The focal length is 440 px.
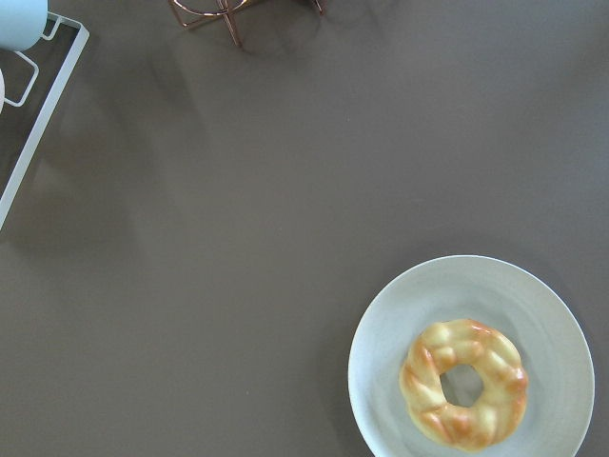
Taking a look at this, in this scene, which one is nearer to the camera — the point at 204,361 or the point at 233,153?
the point at 204,361

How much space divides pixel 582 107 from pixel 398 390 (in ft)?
1.04

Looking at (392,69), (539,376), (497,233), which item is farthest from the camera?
(392,69)

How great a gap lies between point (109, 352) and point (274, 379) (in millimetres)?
150

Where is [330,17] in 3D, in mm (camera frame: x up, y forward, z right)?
(214, 444, 26)

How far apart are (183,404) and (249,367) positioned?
0.07 metres

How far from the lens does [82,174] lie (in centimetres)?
42.6

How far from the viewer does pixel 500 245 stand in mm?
400

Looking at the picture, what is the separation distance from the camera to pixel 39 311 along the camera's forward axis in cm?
40.5

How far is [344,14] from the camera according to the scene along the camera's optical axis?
0.44 m

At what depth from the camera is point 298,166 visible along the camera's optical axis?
419mm

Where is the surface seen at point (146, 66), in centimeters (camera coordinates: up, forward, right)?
(16.5, 44.3, -15.9)

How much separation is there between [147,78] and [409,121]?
0.856 ft

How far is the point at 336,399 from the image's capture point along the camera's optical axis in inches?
15.09

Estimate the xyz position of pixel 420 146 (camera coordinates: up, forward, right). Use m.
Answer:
(0.080, 0.418, 0.109)

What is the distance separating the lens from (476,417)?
1.144 ft

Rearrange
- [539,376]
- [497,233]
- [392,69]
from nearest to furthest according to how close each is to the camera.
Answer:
[539,376], [497,233], [392,69]

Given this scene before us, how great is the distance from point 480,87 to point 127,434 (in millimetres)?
453

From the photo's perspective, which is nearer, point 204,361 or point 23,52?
point 204,361

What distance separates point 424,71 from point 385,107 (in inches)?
2.08

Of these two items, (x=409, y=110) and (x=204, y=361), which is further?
(x=409, y=110)

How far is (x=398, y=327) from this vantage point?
1.258 feet

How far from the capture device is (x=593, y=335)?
382 mm
